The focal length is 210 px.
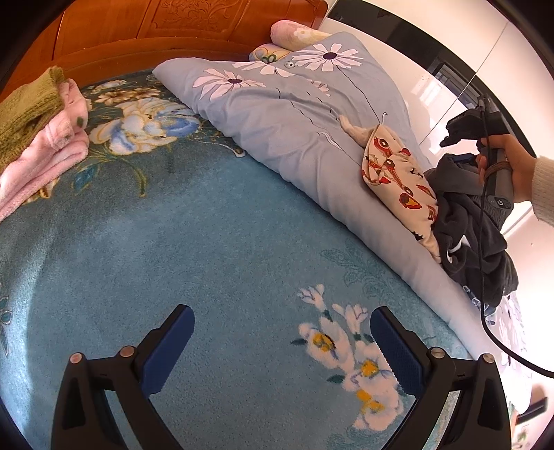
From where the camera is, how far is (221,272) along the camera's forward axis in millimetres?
184

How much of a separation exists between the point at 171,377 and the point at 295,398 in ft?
0.335

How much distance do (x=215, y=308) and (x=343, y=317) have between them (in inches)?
5.23

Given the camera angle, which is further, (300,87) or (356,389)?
(300,87)

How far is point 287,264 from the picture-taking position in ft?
0.724

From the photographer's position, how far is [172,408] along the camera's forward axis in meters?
0.103

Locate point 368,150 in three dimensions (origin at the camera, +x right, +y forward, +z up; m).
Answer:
(0.171, 0.359, 0.181)

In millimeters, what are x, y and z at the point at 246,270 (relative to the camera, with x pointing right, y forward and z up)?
(-32, 197, -25)

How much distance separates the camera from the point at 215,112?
0.276 m

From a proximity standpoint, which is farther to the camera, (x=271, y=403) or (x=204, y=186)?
(x=204, y=186)

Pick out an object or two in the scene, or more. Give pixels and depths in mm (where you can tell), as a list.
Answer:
- black cable (483, 277)
- blue floral blanket (207, 242): 195 mm
- cream garment (398, 172): 328 mm
- grey garment (474, 238)
- wooden headboard (138, 31)

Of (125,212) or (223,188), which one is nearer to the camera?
(125,212)

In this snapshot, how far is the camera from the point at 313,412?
0.141 metres

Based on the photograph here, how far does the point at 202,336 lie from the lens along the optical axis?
5.78 inches

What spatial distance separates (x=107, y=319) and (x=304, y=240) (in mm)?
217

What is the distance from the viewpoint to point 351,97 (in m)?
0.505

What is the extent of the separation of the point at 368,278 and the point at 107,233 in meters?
0.301

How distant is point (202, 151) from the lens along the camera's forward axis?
0.873ft
